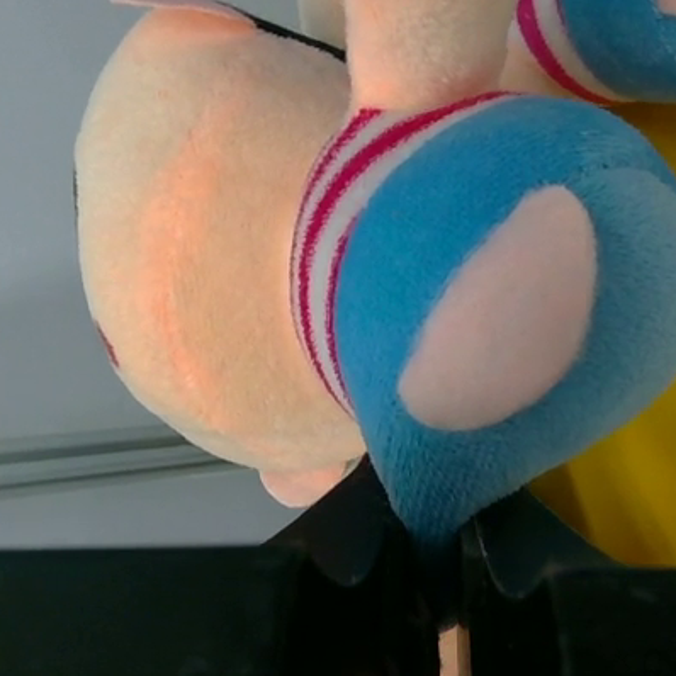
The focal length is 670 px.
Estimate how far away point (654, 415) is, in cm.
20.3
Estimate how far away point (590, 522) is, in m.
0.231
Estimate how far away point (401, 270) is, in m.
0.081
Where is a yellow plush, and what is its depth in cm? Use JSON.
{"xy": [213, 109], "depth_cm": 12.9}
